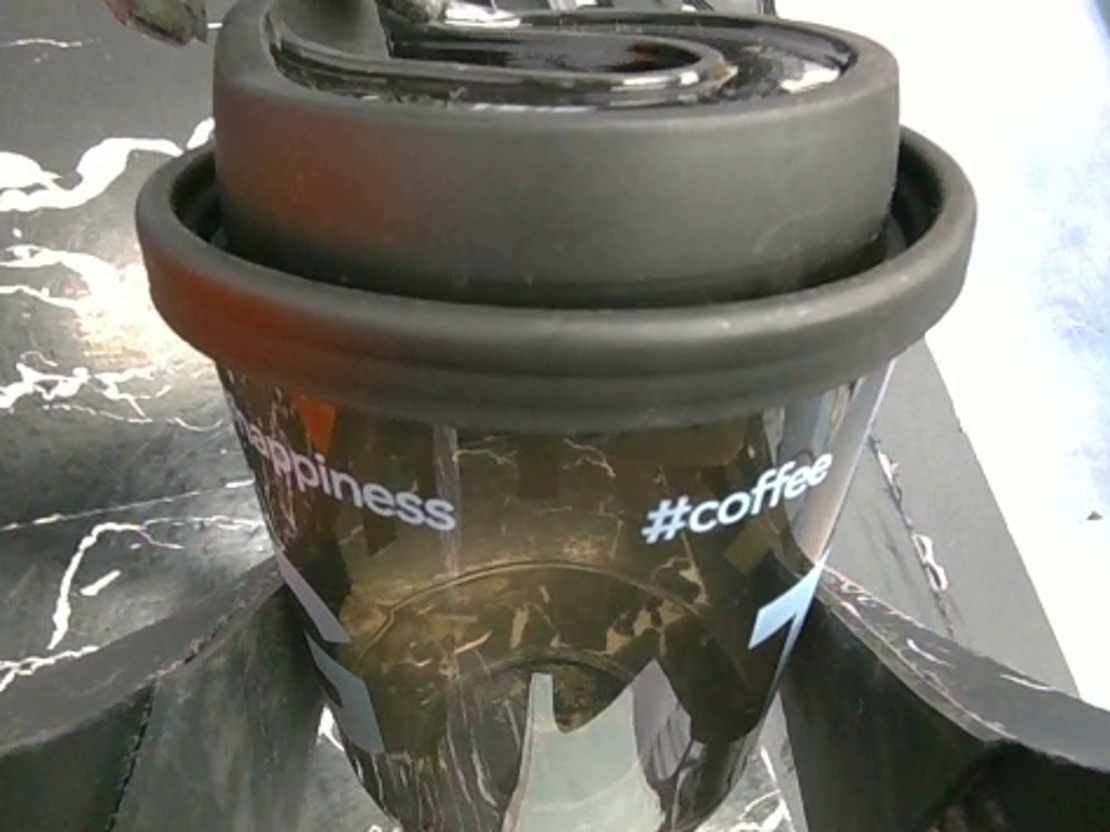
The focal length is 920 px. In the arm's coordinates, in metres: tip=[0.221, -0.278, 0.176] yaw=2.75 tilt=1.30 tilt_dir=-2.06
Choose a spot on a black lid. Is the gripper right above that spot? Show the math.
Black lid: at (488, 165)
Spot straight below the gripper: (560, 572)
Offset right in the image ≈ -0.036 m
Offset up in the image ≈ 0.006 m
Image right, in the arm's axes = (cos(yaw), sin(yaw)) = (cos(2.75), sin(2.75)) = (-0.924, 0.382)
Image up, in the arm's axes = (-sin(yaw), cos(yaw)) = (-0.382, -0.924)
Move = offset right · image right + offset up · image up = -0.036 · (-0.924, 0.382) + 0.006 · (-0.382, -0.924) = (0.031, -0.019) m
New position = tip + move = (0.221, -0.278) + (0.031, -0.019) = (0.252, -0.297) m
Distance to move = √(0.031² + (-0.019)²) = 0.036 m
Lined up (within 0.02 m)? 0.036 ≥ 0.02, so no
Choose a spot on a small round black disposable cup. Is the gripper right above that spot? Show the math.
Small round black disposable cup: at (551, 540)
Spot straight below the gripper: (560, 572)
Offset right in the image ≈ -0.022 m
Offset up in the image ≈ -0.015 m (as if seen from straight overhead; perspective puts the point's pixel above the landing spot)
Image right, in the arm's axes = (cos(yaw), sin(yaw)) = (cos(2.75), sin(2.75)) = (-0.924, 0.382)
Image up, in the arm's axes = (-sin(yaw), cos(yaw)) = (-0.382, -0.924)
Move = offset right · image right + offset up · image up = -0.022 · (-0.924, 0.382) + (-0.015) · (-0.382, -0.924) = (0.026, 0.005) m
New position = tip + move = (0.221, -0.278) + (0.026, 0.005) = (0.247, -0.273) m
Distance to move = √(0.026² + 0.005²) = 0.026 m
Lined up (within 0.02 m)? 0.026 ≥ 0.02, so no
